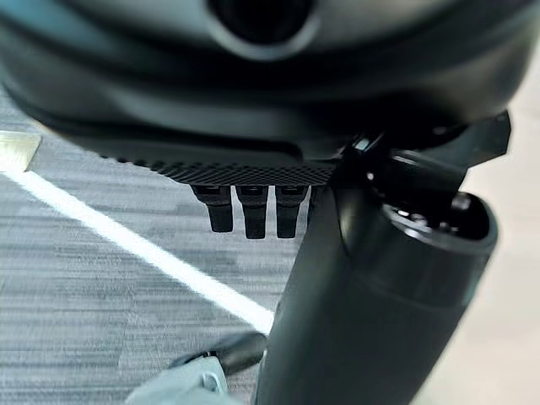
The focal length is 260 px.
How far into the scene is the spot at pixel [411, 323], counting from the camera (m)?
0.065 m.
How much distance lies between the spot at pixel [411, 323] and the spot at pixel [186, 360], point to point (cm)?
57.6 cm.
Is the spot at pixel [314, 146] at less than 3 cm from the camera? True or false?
False.
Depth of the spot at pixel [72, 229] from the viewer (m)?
0.594 m.
